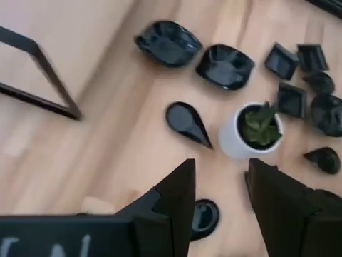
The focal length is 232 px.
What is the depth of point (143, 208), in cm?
6.1
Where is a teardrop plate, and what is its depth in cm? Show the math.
Location: (188, 123)
Edges: (185, 136), (197, 112)
Apparent span = √((197 - 185)² + (136 - 112)²) = 27 px
Physical span ≈ 4.3 cm
Distance = focal length · physical span / apparent span = 232 · 4.3 / 27 = 36.9 cm
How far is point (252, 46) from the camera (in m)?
0.451
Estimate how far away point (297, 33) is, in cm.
49.5
